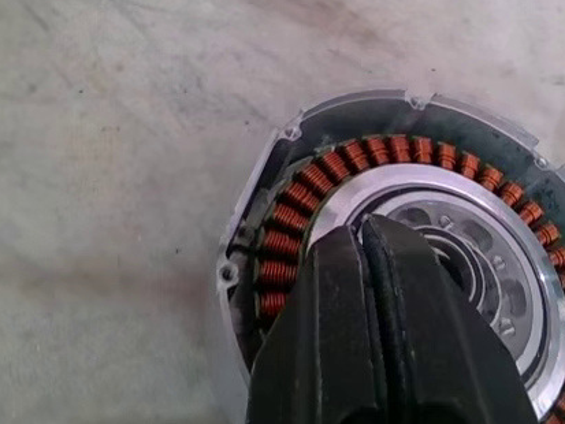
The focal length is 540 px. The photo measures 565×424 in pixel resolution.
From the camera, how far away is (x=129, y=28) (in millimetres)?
149

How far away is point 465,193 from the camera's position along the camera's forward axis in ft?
0.391

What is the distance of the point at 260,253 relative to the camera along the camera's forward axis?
106 mm

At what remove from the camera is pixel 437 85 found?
17.4cm

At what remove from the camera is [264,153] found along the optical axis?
108mm

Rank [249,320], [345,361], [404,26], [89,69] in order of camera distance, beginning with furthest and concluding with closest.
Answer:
[404,26]
[89,69]
[249,320]
[345,361]

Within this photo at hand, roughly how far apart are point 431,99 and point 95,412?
99 millimetres

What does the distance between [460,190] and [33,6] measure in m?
0.119

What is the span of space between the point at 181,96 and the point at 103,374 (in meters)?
0.072

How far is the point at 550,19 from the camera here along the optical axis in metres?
0.209

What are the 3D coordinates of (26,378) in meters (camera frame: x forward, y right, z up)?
(0.103, -0.048, -0.031)

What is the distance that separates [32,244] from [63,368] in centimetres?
2.7

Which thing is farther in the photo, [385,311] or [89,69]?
[89,69]

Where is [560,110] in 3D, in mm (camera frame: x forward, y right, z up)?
(185, 99, 36)

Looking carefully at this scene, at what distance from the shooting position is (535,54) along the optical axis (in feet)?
0.644

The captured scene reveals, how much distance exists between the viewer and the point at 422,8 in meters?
0.190

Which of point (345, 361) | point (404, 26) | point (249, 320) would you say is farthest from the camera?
point (404, 26)

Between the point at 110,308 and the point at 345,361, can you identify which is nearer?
the point at 345,361

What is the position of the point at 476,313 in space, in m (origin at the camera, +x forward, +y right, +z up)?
(0.069, 0.025, -0.013)

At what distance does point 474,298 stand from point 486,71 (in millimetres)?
106

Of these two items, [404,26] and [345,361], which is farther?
[404,26]

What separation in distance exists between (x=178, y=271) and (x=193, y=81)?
5.5 cm

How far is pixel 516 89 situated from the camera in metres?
0.184
